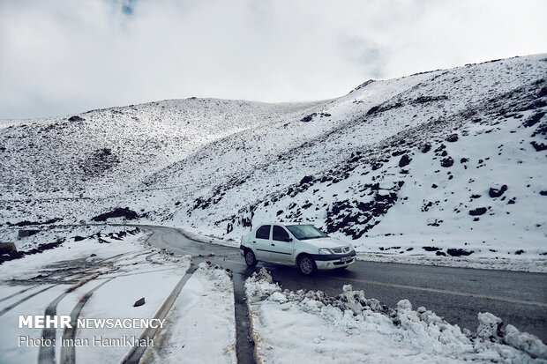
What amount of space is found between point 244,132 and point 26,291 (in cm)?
5106

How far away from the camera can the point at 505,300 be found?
5.20m

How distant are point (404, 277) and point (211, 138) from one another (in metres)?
61.1

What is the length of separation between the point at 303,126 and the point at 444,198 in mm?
37468

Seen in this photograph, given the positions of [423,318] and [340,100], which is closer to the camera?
[423,318]

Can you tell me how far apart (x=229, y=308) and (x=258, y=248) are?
13.0ft

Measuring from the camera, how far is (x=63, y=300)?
6676mm

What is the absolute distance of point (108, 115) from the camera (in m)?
69.4

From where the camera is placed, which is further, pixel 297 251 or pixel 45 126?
pixel 45 126

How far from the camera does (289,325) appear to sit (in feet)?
15.8

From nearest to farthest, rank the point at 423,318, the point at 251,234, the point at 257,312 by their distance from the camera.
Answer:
the point at 423,318 → the point at 257,312 → the point at 251,234

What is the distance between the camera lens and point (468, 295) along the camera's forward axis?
563cm

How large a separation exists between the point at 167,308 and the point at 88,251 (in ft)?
38.1

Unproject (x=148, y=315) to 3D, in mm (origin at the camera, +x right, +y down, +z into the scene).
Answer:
(-2442, 2606, 5582)

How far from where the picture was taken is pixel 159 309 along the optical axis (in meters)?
5.82

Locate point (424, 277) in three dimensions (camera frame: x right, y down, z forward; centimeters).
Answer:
(389, 245, 733)

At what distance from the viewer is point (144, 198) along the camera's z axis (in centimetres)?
4050

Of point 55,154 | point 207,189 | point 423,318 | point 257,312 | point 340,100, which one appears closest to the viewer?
point 423,318

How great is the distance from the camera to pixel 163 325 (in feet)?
16.6

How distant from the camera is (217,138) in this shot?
63.8 meters

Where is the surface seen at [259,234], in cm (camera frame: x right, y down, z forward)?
(-48, 182, 999)

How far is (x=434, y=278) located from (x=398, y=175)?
10.4 metres

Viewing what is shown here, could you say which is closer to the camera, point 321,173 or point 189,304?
point 189,304
